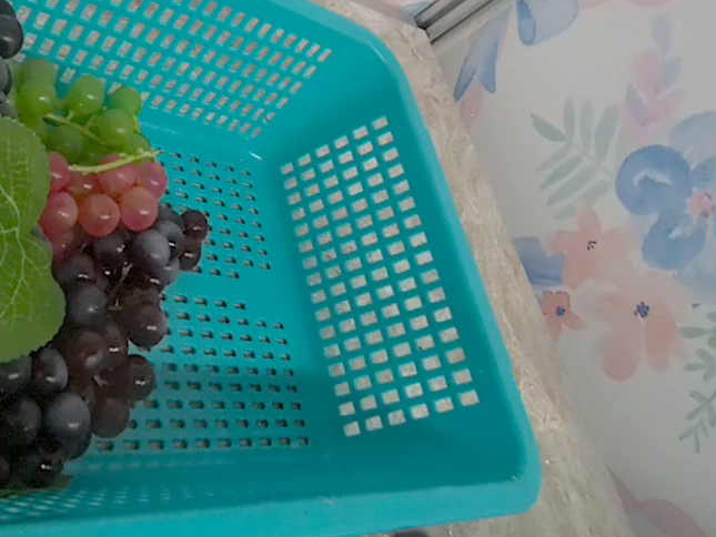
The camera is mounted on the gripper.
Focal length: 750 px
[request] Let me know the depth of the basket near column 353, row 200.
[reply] Somewhere near 48.0 cm.
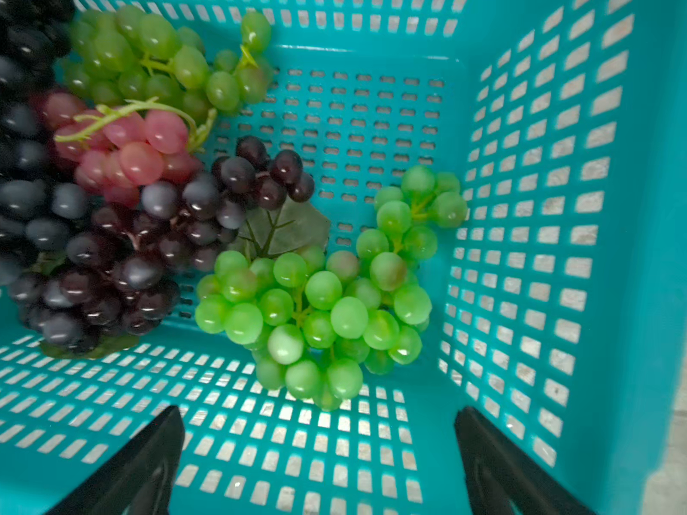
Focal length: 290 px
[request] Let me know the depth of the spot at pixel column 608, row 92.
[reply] Somewhere near 10.9 cm.
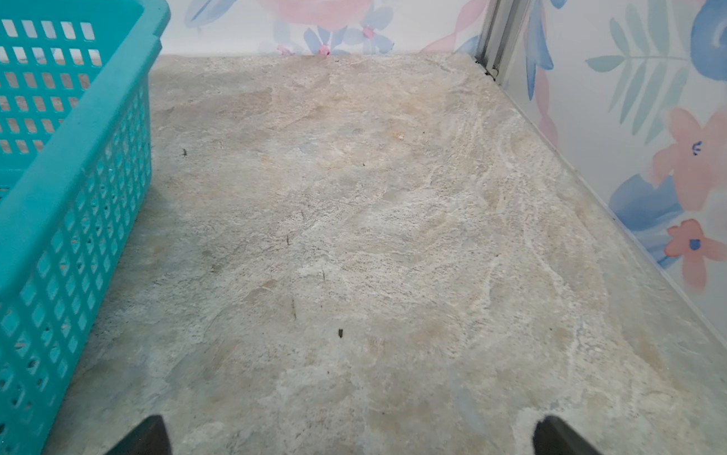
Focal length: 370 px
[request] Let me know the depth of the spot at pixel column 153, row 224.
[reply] Somewhere near 24.3 cm.
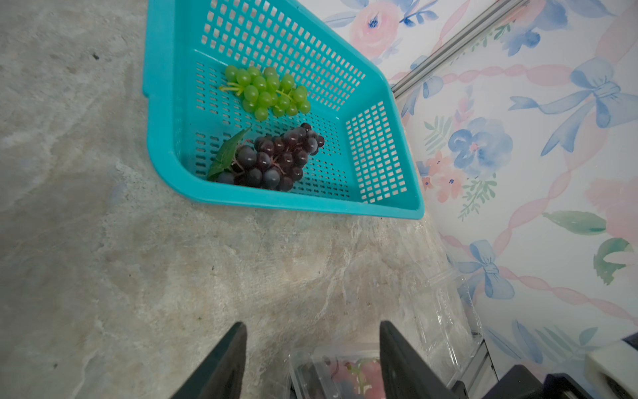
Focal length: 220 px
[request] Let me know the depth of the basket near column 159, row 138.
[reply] Somewhere near 13.1 cm.
